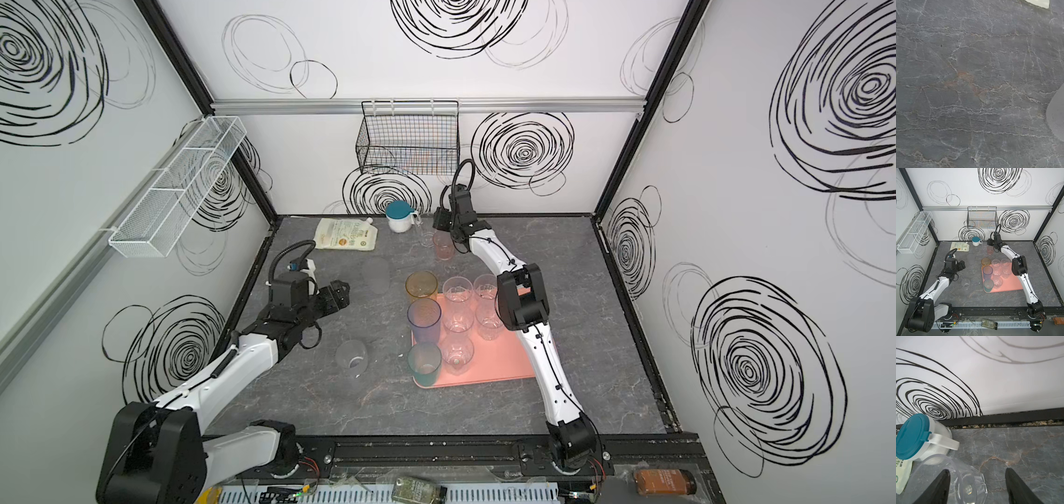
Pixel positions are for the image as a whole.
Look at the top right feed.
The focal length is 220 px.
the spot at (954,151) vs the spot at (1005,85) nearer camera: spot at (954,151)
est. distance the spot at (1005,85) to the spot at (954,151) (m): 0.085
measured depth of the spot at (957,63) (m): 0.251
